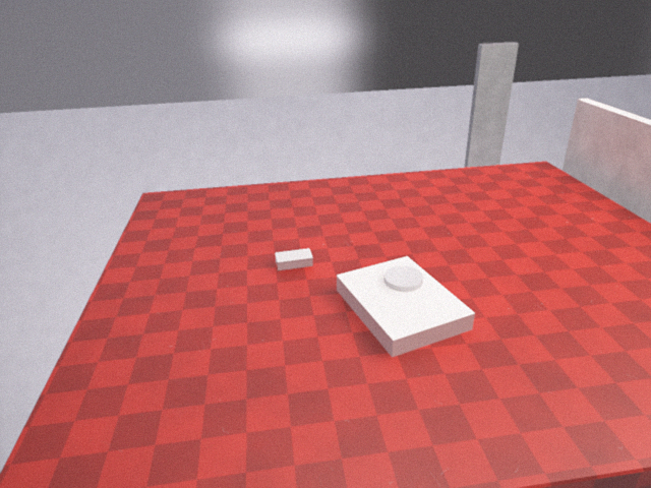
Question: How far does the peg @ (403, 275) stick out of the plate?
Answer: 0.8 cm.

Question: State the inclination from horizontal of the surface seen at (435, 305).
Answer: 0°.

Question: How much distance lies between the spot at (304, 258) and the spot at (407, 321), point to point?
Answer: 20.0 cm.

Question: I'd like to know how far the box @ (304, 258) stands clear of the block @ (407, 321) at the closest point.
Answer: 7.0 cm.

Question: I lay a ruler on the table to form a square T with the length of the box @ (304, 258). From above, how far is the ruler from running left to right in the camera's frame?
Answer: 79°.

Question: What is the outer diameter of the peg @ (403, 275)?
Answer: 4.9 cm.

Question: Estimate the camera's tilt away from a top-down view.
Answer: 61°.

